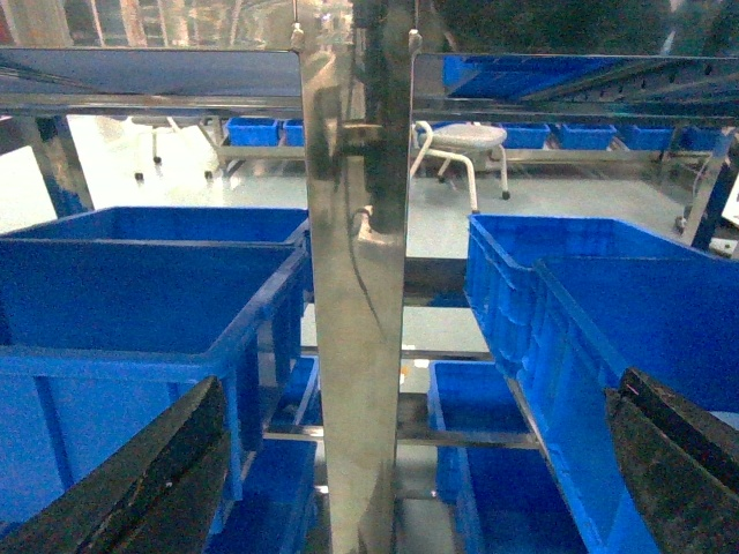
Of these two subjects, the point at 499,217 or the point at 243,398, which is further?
the point at 499,217

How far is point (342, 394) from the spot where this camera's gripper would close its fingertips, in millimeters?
125

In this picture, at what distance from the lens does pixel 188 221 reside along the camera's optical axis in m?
1.00

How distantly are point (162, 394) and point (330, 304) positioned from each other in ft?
0.66

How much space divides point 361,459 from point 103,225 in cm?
92.5

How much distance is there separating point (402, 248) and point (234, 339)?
22.3 centimetres

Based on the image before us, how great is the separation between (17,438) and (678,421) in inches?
17.22

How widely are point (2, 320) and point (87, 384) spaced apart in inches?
18.99

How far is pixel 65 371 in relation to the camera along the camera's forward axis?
12.41 inches

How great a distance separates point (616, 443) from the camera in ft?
0.33

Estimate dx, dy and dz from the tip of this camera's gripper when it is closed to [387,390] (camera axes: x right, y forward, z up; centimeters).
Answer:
(-0.5, 11.5, -2.5)

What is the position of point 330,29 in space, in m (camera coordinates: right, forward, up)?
(-0.016, 0.148, 0.083)

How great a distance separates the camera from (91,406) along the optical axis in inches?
13.37

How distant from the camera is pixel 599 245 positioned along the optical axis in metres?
1.00

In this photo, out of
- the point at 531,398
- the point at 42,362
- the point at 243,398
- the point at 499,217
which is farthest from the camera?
the point at 499,217

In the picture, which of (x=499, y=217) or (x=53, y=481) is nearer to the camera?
(x=53, y=481)

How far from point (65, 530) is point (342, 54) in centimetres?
14.4

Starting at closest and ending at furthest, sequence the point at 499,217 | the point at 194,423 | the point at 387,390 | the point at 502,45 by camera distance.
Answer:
1. the point at 194,423
2. the point at 502,45
3. the point at 387,390
4. the point at 499,217

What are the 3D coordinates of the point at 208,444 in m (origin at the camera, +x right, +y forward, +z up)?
(-0.032, 0.088, -0.030)

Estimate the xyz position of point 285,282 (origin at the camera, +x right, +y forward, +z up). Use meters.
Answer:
(-0.104, 0.517, 0.006)

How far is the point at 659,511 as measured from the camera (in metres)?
0.09

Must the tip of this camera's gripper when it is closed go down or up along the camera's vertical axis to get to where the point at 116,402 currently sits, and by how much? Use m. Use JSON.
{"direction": "down", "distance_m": 0.061}

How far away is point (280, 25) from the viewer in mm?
149

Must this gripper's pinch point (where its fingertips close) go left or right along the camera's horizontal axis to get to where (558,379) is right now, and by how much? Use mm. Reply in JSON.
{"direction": "right", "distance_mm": 173}

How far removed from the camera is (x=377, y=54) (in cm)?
15.0

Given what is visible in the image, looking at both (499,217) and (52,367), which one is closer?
(52,367)

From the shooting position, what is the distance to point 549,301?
19.60 inches
